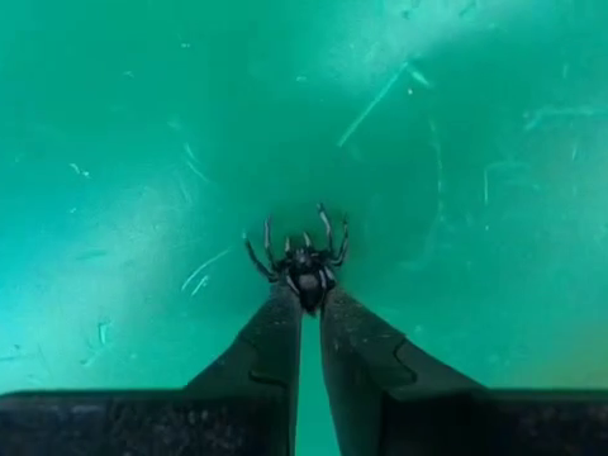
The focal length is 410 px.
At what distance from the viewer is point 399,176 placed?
3.44 inches

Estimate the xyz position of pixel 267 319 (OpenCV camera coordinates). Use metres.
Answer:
(-0.007, 0.019, 0.083)

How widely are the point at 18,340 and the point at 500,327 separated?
0.13 meters

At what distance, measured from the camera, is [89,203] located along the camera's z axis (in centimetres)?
8.1

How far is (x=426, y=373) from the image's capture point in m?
0.06

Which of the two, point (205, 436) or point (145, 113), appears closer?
point (205, 436)

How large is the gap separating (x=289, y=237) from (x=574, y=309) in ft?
0.28

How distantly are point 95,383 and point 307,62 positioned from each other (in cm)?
10.3

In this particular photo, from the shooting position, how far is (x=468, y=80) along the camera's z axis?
78 mm

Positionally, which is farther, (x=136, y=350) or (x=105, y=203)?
(x=136, y=350)

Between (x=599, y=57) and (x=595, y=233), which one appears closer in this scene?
(x=599, y=57)

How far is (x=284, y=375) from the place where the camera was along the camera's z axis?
0.06 metres

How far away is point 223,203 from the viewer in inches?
3.36

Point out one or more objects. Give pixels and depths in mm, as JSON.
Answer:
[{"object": "black spider", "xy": [304, 264], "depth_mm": 96}]

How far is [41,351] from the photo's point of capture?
4.02 inches

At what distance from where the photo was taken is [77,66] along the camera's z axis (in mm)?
67

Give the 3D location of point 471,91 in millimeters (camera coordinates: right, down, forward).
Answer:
(31, -26, 80)

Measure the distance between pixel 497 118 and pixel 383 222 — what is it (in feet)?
0.10
